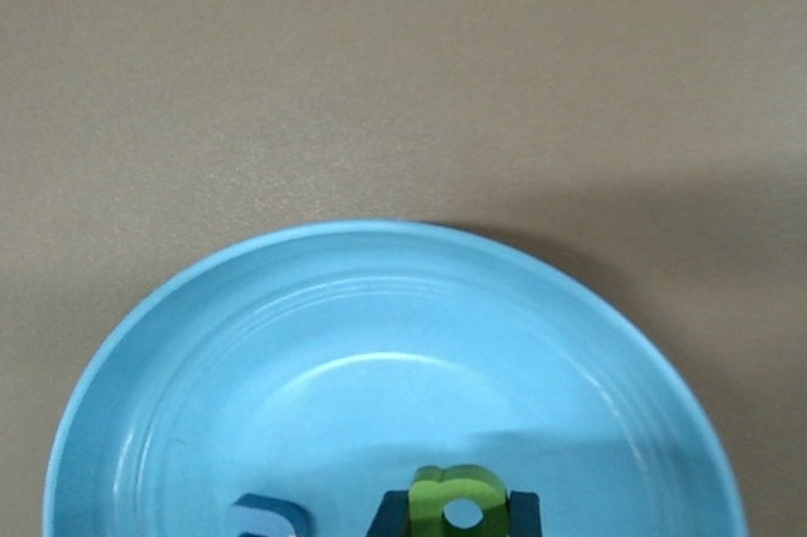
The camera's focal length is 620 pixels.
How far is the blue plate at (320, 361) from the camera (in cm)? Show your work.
Real span ≈ 17.7 cm
Opposite edges: (56, 442), (702, 412)
Span in pixels = sqrt((702 - 56)^2 + (442 - 412)^2) = 647 px
Depth = focal length * real span / span in pixels = 620 * 17.7 / 647 = 17.0 cm
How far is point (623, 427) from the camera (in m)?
0.179
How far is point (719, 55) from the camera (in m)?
0.170
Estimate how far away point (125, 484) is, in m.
0.191
